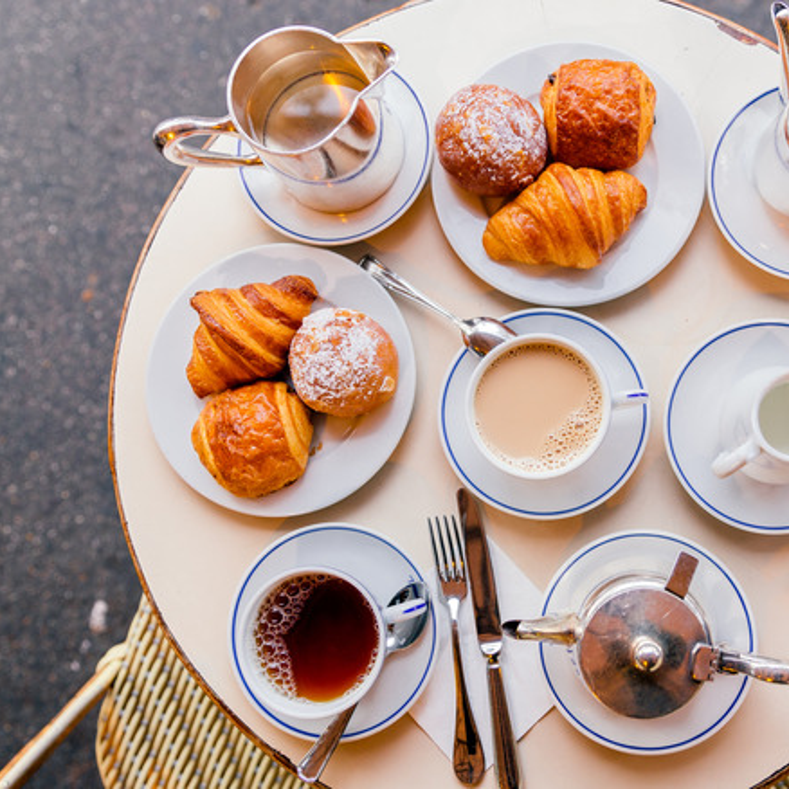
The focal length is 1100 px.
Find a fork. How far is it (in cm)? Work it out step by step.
Location: (454, 598)
Opposite edges: (444, 516), (472, 782)
Apparent size = sqrt((472 - 444)**2 + (782 - 516)**2) = 267 px
True size ~ 19.3 cm
Depth = focal length * true size / apparent size = 1100 * 19.3 / 267 = 79.5 cm
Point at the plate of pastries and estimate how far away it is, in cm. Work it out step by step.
Location: (280, 380)
Opposite edges: (197, 489), (362, 272)
Apparent size = sqrt((362 - 197)**2 + (489 - 272)**2) = 273 px
True size ~ 19.5 cm
Depth = focal length * true size / apparent size = 1100 * 19.5 / 273 = 78.6 cm
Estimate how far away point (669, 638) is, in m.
0.707
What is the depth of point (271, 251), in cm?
81.3
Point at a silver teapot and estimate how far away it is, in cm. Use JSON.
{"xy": [647, 642], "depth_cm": 70.4}
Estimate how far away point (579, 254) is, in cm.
77.7
